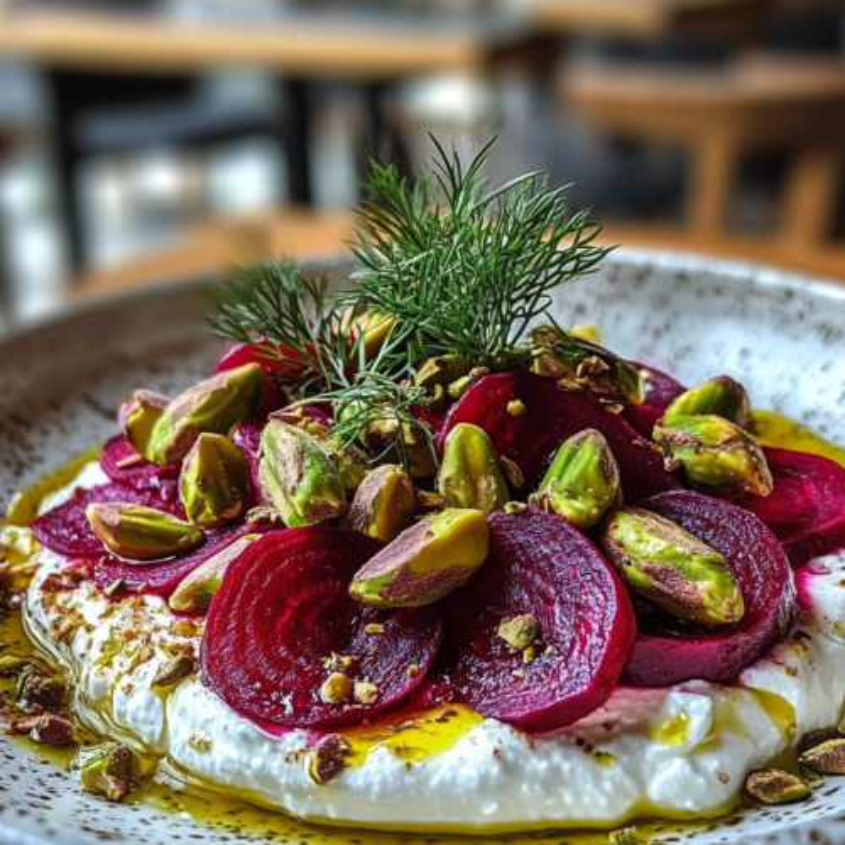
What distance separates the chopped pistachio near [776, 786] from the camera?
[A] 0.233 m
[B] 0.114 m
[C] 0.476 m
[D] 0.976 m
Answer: [A]
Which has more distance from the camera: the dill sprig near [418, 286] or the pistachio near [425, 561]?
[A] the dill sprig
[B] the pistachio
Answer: [A]
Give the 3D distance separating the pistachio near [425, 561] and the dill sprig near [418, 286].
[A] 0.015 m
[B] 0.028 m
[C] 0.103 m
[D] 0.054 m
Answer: [D]
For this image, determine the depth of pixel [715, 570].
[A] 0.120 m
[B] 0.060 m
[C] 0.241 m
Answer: [C]
